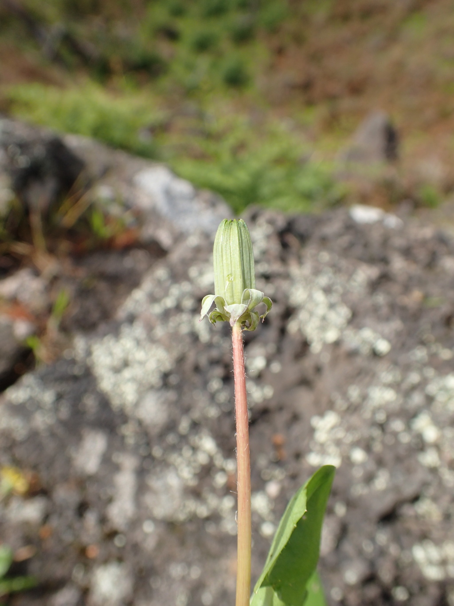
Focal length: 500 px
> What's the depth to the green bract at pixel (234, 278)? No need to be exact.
0.09 m
